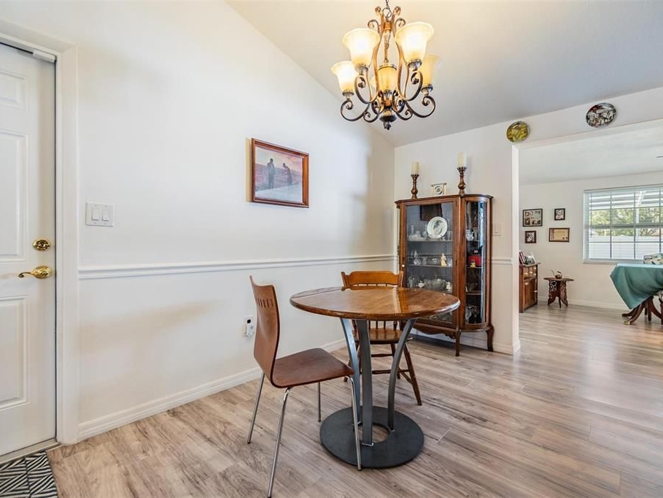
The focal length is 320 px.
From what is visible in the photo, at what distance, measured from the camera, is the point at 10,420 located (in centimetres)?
164

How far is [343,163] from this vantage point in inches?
127

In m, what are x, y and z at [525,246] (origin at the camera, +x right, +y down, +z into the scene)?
(3.83, -0.05, 6.16)

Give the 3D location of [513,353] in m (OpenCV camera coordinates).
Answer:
(1.76, 1.00, 3.01)

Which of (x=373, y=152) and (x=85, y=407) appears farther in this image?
(x=373, y=152)

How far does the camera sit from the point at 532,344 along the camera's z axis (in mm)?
3309

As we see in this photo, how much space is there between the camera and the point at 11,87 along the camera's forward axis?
163 cm

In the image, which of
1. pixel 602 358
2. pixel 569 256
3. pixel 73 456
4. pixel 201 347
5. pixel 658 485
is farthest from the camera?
pixel 569 256

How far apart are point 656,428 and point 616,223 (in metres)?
4.80

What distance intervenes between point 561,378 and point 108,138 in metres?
3.52

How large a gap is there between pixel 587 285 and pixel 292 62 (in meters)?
5.91

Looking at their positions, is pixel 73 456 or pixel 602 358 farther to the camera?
pixel 602 358

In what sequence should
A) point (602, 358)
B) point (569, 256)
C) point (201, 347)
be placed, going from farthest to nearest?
point (569, 256) > point (602, 358) > point (201, 347)

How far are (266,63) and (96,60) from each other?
47.2 inches

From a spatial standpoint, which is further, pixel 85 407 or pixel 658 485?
pixel 85 407

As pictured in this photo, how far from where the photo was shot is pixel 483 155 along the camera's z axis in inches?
125

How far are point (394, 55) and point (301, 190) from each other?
128cm

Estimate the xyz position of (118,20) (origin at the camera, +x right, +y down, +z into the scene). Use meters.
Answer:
(-1.21, -1.30, 1.85)

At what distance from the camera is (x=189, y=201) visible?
2147 millimetres

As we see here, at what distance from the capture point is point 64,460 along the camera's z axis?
5.19 ft

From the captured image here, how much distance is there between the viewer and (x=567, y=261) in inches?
222

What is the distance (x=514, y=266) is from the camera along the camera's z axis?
3033 mm

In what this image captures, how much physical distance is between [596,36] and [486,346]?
2.64 m
